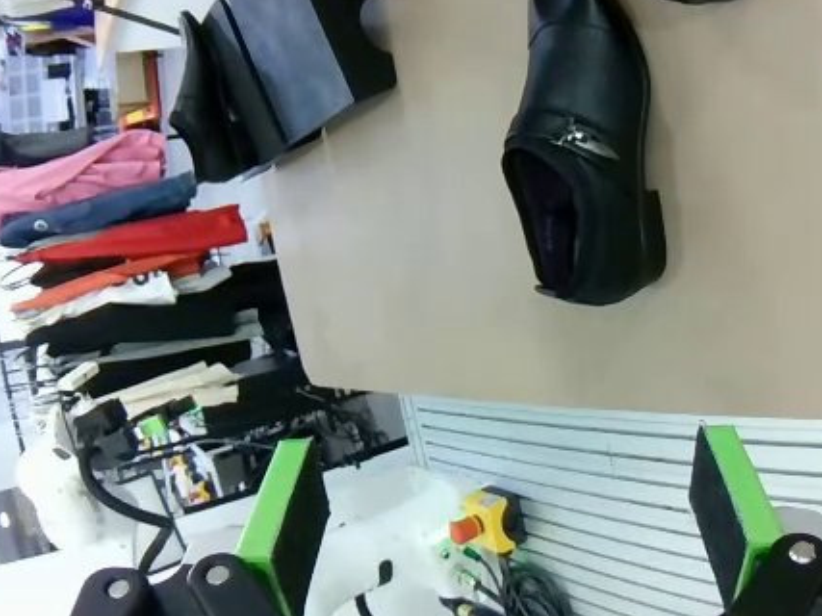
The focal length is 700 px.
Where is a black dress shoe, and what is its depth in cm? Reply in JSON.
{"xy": [576, 147], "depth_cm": 47.6}
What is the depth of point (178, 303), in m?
1.999
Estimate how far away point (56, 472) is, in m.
0.830
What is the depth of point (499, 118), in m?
0.651
